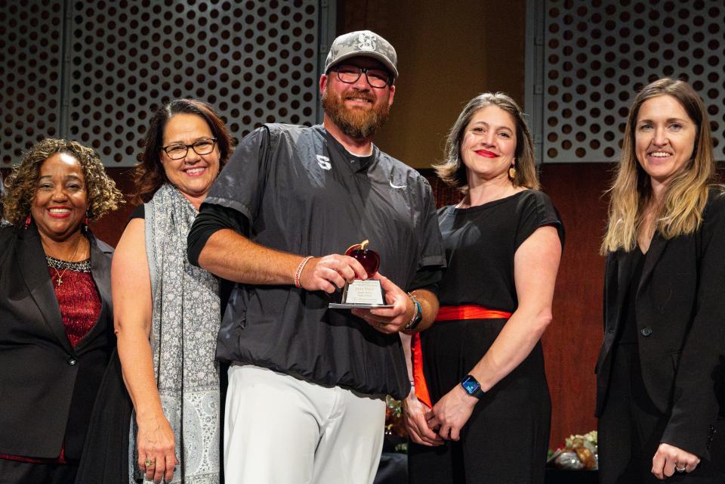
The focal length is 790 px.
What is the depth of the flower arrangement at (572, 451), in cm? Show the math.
Endpoints: (547, 458), (597, 458)
Real size ≈ 23.0 cm
Size in the image = 597 − 547 = 50 px
Distance from the camera = focal length × real size ÷ size in the image = 790 × 23.0 ÷ 50 = 363.4 cm
